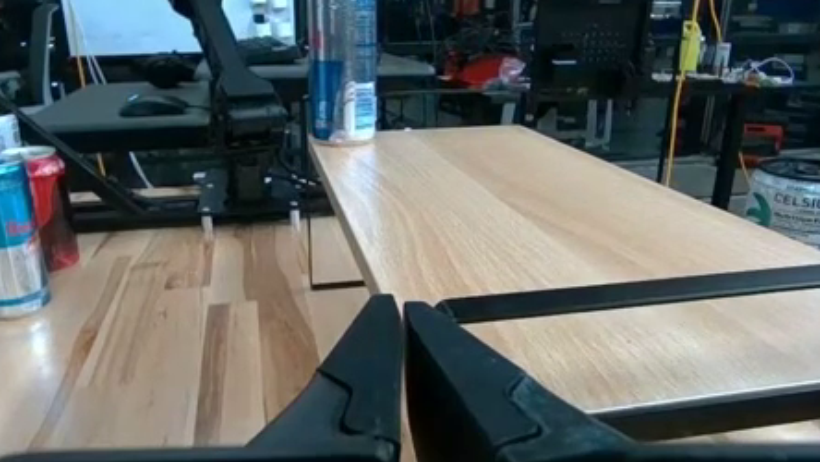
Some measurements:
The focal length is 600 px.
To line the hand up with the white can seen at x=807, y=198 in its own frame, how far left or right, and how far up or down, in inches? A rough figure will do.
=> right: 10 / down: 2
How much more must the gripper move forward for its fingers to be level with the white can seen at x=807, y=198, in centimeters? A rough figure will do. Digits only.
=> 23
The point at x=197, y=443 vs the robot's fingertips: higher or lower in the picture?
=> lower
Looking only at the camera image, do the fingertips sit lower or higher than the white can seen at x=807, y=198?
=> lower
